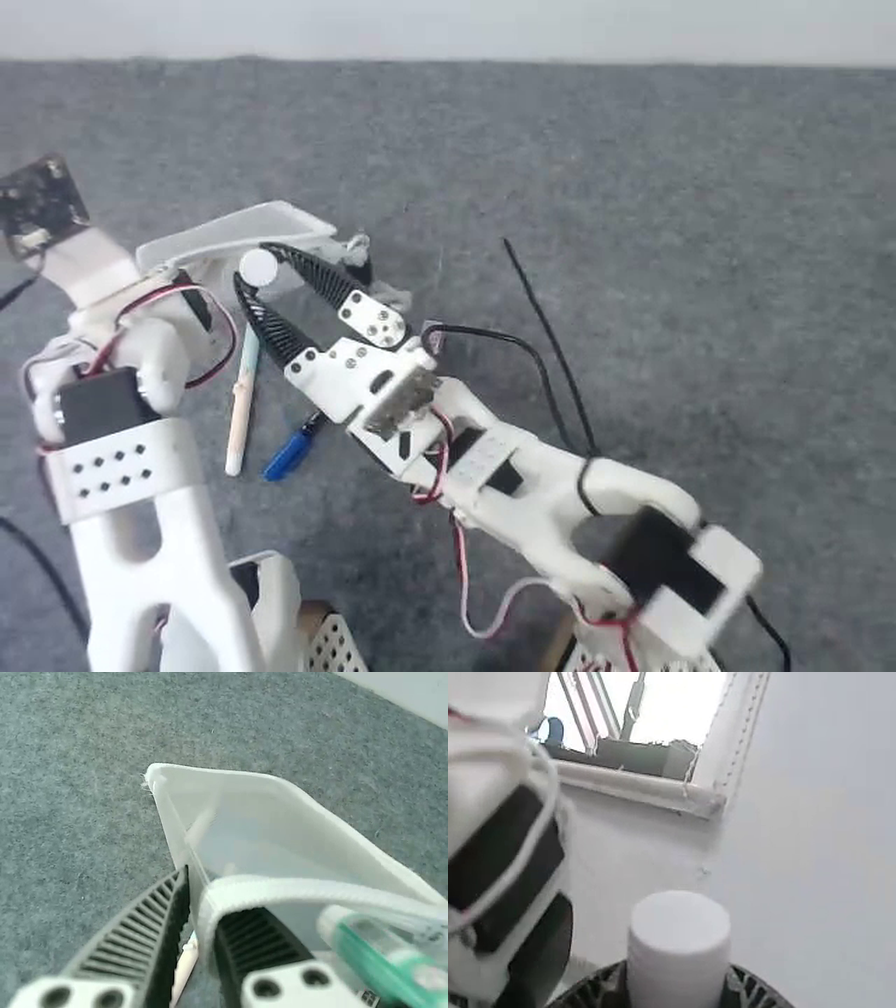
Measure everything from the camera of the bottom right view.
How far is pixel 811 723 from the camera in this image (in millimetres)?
552

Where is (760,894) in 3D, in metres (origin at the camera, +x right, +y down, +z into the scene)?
(0.092, 0.056, 0.555)

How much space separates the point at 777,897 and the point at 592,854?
31.0 centimetres

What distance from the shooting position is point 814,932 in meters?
0.51

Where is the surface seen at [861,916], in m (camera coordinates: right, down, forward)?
(0.170, 0.069, 0.476)

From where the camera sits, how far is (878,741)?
0.50m

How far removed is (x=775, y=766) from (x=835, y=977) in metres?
0.22

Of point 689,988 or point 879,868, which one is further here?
point 879,868

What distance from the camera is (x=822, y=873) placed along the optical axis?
510 mm

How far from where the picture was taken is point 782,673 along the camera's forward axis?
59.5 cm

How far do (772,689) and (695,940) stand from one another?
532mm

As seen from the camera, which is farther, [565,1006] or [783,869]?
[783,869]

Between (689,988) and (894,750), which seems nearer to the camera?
(689,988)

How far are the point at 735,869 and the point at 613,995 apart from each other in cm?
47.6

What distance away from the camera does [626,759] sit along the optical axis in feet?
2.53

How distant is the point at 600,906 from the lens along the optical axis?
72.6cm

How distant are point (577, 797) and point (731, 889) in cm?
31.9

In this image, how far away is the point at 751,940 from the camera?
0.55 m

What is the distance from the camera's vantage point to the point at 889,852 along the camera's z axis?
46.9 centimetres

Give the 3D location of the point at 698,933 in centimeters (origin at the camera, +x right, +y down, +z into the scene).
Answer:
(0.6, 2.0, 11.4)

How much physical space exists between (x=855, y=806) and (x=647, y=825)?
280 millimetres
